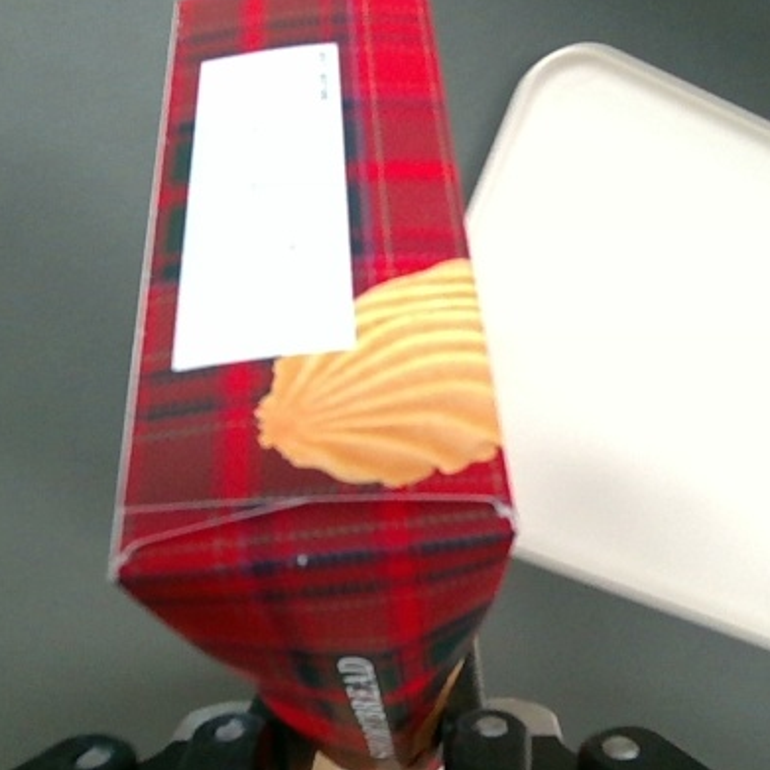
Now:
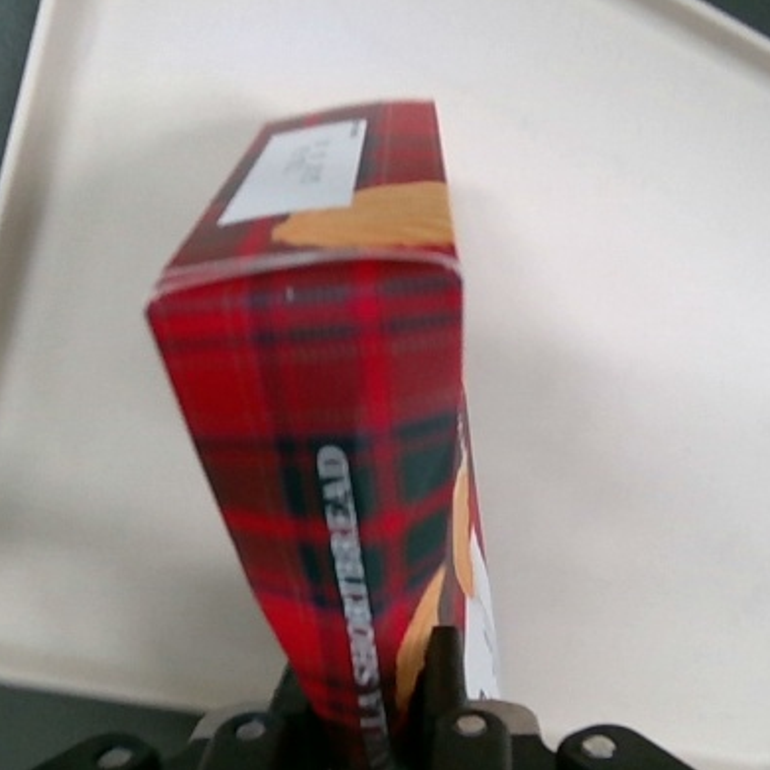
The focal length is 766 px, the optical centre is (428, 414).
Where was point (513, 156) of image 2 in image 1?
[705, 241]
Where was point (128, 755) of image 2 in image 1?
on the gripper
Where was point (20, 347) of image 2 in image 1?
hidden
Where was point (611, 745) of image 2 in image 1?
on the gripper
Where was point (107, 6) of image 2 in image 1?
[500, 165]
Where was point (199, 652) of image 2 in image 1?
hidden
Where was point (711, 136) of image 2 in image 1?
out of view
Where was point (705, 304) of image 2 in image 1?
out of view
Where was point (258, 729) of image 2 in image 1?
on the gripper
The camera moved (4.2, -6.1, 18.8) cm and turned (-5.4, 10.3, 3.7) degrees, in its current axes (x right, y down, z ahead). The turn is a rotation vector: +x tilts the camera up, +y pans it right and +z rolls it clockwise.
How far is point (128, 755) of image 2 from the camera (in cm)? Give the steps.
Match in image 1: it moves with the camera, so can't triangulate
Depth by eye: about 11.0 cm
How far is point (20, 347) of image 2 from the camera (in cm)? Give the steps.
Match in image 1: hidden, so can't triangulate
Depth by eye: about 22.1 cm
